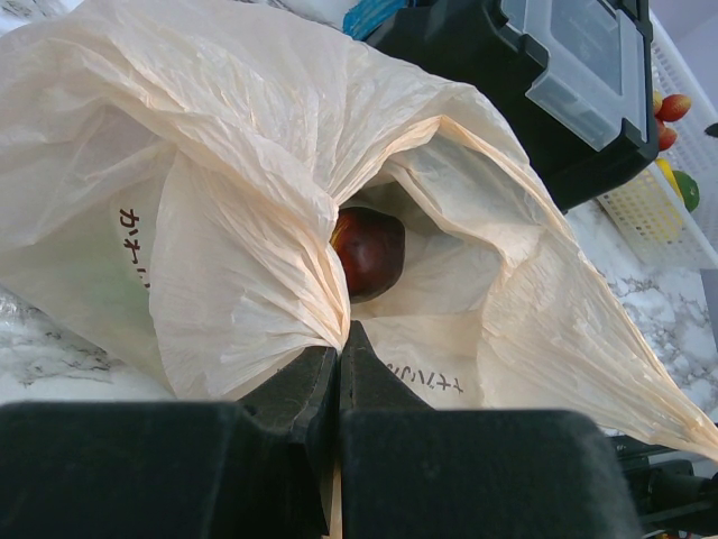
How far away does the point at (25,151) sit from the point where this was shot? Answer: Approx. 18.1 cm.
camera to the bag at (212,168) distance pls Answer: Approx. 13.6 cm.
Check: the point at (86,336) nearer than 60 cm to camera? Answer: Yes.
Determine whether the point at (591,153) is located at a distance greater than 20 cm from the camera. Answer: Yes.
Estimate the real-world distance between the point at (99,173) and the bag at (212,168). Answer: Approx. 7.5 cm.
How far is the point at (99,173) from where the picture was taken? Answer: Approx. 17.8 cm.
